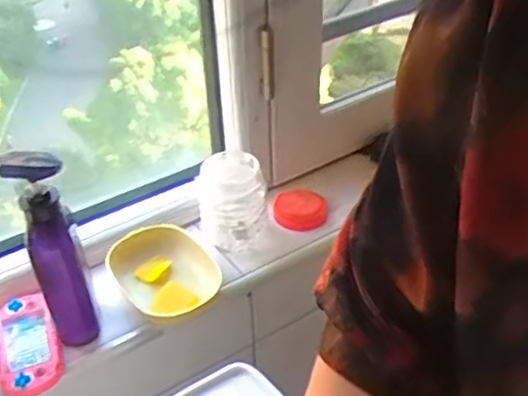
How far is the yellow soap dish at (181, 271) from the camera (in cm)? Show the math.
Edge pixels: (140, 227), (190, 311)
True size ≈ 11.7 cm
Size in pixels = √((190 - 140)² + (311 - 227)²) = 98 px
Focal length ≈ 630 px
Depth = focal length · true size / size in pixels = 630 · 11.7 / 98 = 75.2 cm
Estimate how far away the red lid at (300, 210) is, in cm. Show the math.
Edge pixels: (272, 209), (329, 209)
True size ≈ 7.6 cm
Size in pixels = 329 - 272 = 57 px
Depth = focal length · true size / size in pixels = 630 · 7.6 / 57 = 84.0 cm
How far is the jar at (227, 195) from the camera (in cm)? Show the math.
Edge pixels: (231, 150), (231, 251)
True size ≈ 12.6 cm
Size in pixels = 251 - 150 = 101 px
Depth = focal length · true size / size in pixels = 630 · 12.6 / 101 = 78.6 cm
